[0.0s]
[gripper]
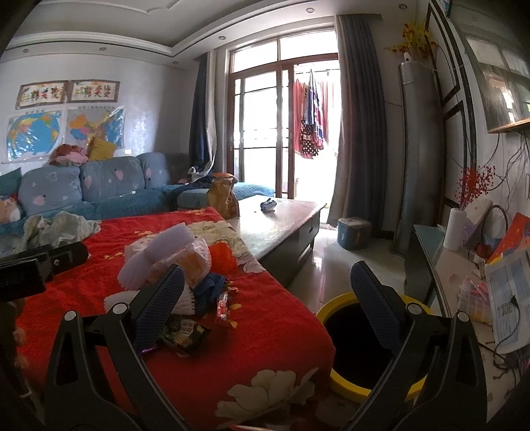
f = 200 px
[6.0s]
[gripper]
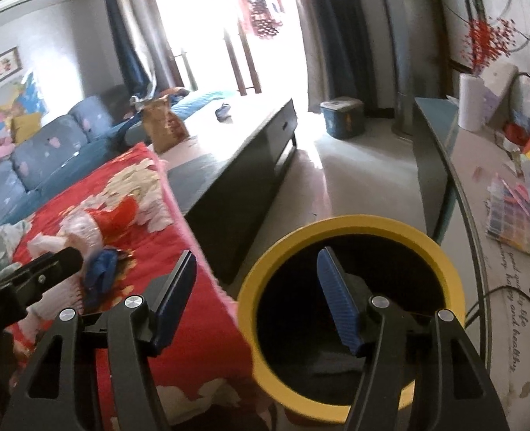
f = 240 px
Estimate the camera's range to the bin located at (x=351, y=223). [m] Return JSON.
{"answer_m": 0.33}
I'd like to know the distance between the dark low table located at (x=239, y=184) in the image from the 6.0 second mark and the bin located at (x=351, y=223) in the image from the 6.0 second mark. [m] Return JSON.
{"answer_m": 0.60}
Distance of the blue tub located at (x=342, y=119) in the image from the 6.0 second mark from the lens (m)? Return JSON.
{"answer_m": 1.55}
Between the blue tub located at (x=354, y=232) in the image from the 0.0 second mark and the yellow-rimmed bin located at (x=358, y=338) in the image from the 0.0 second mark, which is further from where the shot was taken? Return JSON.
{"answer": "blue tub"}
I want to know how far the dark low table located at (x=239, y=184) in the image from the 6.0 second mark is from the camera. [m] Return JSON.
{"answer_m": 0.88}
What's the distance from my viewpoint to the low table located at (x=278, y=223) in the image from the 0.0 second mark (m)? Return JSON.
{"answer_m": 1.22}
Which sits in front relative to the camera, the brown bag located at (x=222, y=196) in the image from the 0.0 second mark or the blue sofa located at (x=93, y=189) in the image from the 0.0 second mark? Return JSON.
{"answer": "brown bag"}
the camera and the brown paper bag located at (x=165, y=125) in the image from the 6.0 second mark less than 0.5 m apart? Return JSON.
{"answer": false}
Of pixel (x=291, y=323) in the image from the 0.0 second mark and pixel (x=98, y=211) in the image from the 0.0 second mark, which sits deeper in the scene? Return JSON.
{"answer": "pixel (x=98, y=211) in the image from the 0.0 second mark"}
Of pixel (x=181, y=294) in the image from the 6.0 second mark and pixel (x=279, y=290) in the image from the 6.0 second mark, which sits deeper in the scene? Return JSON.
{"answer": "pixel (x=279, y=290) in the image from the 6.0 second mark"}
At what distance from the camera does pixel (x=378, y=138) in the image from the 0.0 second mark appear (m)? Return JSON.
{"answer_m": 1.71}
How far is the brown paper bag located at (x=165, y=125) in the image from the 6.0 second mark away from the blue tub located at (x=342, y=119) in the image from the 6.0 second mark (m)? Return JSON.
{"answer_m": 1.19}
